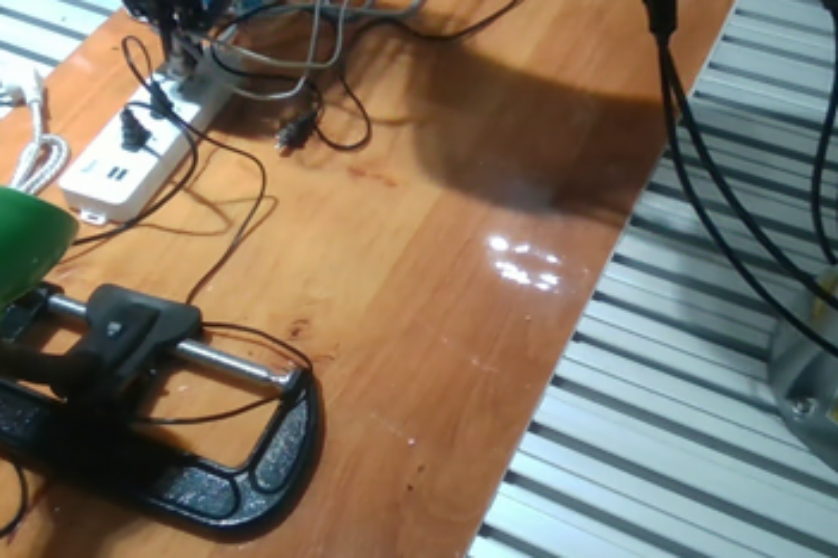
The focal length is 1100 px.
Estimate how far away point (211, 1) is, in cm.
96.7
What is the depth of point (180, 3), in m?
0.976
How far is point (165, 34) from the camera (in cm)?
102.2
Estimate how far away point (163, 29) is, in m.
1.016
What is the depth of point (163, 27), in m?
1.016
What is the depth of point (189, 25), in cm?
99.3
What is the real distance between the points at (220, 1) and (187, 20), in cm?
4.6
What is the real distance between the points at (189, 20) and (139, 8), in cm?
5.4
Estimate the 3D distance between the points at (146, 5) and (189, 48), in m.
0.053
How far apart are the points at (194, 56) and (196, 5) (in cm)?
4.7
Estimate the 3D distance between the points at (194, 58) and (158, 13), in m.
0.052
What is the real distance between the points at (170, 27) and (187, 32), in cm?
3.4
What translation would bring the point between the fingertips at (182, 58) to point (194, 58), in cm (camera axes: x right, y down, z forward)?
1.5, 0.2, -1.5
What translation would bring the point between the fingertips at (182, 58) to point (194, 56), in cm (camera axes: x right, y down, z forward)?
1.5, 0.0, -1.6
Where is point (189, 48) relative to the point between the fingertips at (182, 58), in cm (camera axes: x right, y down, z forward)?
1.2, -0.6, -2.4
